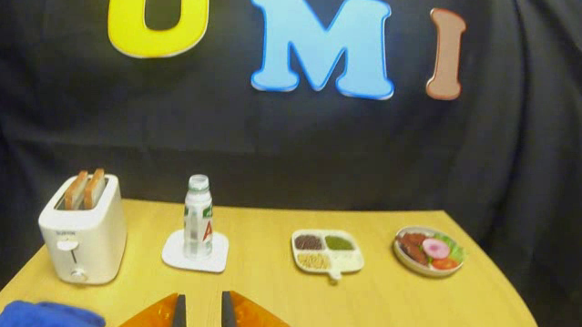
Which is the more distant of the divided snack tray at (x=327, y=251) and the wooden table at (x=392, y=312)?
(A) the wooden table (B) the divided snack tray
(B)

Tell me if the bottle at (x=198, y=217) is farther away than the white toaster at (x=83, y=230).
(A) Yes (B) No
(A)

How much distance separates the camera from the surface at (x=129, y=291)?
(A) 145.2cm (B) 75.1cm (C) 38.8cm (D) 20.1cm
(C)

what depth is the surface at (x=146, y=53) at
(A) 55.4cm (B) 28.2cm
(A)

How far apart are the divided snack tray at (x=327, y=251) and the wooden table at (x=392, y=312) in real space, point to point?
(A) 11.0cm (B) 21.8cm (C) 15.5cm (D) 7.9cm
(B)

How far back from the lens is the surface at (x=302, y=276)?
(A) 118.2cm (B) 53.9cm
(B)

